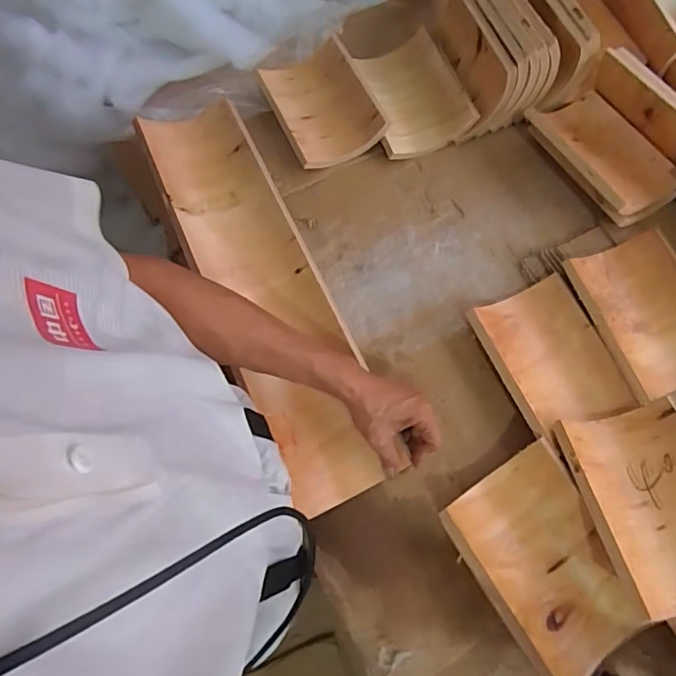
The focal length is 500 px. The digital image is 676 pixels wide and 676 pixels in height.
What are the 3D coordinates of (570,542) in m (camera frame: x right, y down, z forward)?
(0.249, 0.213, 0.527)

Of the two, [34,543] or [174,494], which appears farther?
[174,494]

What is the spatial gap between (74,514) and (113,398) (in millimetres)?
78

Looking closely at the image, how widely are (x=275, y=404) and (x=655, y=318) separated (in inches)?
18.89

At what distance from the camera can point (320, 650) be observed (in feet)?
4.138

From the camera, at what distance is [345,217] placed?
70.5 cm

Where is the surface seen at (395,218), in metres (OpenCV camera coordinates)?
(0.086, -0.174, 0.699)

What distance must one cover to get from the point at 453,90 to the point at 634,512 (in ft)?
1.959

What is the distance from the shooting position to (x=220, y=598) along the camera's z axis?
338 mm

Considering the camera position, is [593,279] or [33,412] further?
[593,279]

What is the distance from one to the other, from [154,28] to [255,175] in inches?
12.35

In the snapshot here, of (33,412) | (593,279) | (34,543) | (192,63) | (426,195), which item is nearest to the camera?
(34,543)

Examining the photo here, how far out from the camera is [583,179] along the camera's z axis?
2.009ft

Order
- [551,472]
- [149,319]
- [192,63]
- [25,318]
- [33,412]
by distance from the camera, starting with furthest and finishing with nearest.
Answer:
[192,63], [551,472], [149,319], [25,318], [33,412]

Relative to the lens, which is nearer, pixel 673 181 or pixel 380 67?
pixel 673 181

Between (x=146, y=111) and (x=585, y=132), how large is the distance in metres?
0.636

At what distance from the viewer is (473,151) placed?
27.83 inches

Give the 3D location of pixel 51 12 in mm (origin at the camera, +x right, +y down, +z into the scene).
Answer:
(-411, -481, 753)

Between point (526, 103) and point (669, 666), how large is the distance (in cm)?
69.6

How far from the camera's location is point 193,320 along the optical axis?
0.487 meters

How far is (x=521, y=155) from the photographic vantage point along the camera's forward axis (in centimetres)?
69.9

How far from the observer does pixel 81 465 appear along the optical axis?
9.83 inches

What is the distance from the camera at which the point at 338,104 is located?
2.395ft
